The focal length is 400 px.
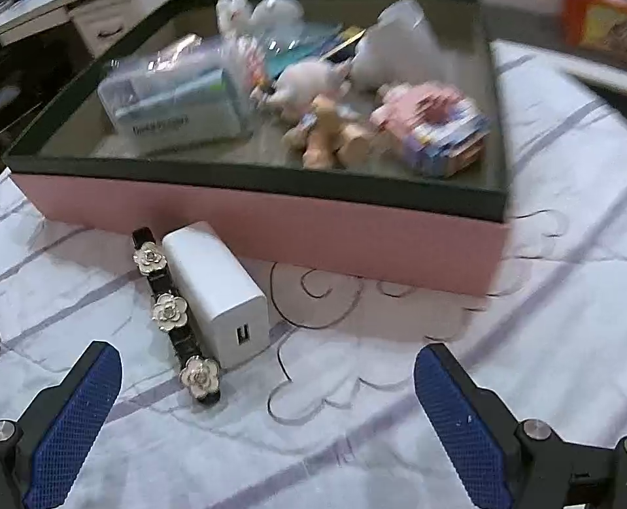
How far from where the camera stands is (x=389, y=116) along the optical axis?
0.640 feet

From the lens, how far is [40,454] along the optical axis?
0.194ft

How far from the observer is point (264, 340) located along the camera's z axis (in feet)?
0.531

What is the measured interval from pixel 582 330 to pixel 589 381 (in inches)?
0.88

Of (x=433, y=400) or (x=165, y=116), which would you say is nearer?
(x=433, y=400)

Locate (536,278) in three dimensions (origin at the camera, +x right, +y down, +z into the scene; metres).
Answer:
(0.100, 0.011, 0.160)

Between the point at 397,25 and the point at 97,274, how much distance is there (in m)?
0.221

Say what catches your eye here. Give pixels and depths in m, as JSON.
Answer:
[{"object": "white rectangular charger block", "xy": [218, 292], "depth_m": 0.143}]

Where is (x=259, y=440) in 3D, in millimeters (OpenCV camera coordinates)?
(-19, 71, 142)

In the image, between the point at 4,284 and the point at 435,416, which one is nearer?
the point at 435,416

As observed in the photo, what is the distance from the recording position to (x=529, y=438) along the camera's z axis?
7.1 cm

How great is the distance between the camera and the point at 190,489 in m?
0.132

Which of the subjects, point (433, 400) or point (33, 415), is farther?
point (433, 400)

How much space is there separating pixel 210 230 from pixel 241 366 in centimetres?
5.8

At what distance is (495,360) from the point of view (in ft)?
0.472

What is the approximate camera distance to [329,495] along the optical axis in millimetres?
126

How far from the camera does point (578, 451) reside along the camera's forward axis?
65mm

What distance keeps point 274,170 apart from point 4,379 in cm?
18.6
